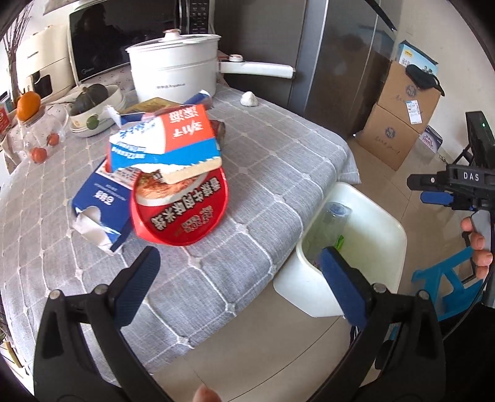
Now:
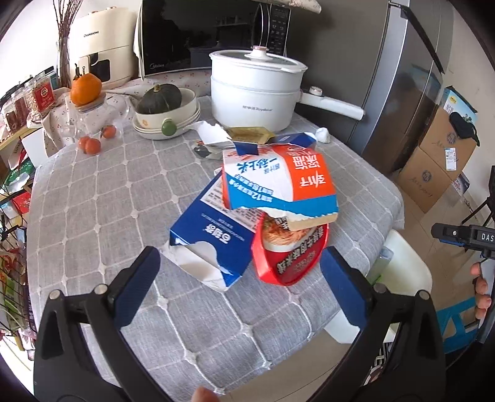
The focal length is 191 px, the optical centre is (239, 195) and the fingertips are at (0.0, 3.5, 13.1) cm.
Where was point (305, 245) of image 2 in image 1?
[191, 198]
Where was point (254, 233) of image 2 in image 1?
[134, 193]
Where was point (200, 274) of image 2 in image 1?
[97, 240]
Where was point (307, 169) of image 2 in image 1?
[184, 120]
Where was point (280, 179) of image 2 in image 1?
[154, 135]
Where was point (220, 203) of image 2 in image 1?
[105, 170]
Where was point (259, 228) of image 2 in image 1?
[133, 185]
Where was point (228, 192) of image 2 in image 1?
[110, 158]
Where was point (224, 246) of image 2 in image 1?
[107, 207]
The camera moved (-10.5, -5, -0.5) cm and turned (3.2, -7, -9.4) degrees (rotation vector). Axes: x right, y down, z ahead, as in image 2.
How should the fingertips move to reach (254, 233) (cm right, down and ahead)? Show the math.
Same point in image 1: (134, 193)
Lens distortion: too large to triangulate
Estimated depth ≈ 20.1 cm
Right of the camera ≈ 1.6 cm
Down from the camera ≈ 4.2 cm
From the fingertips = (right, down, depth) - fingertips = (1.6, 4.2, 20.1) - (0.0, 3.5, 13.1) = (1.6, 0.7, 7.0) cm
Is that point where the fingertips would close? no
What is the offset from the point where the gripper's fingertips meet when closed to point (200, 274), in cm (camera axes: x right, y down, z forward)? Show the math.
Same point in image 1: (97, 240)
Lens distortion: too large to triangulate
Estimated depth ≈ 18.3 cm
Right of the camera ≈ -4.1 cm
Down from the camera ≈ 8.3 cm
From the fingertips = (right, down, depth) - fingertips = (-4.1, 8.3, 18.3) - (0.0, 3.5, 13.1) = (-4.1, 4.8, 5.2) cm
Is that point where the fingertips would close? no
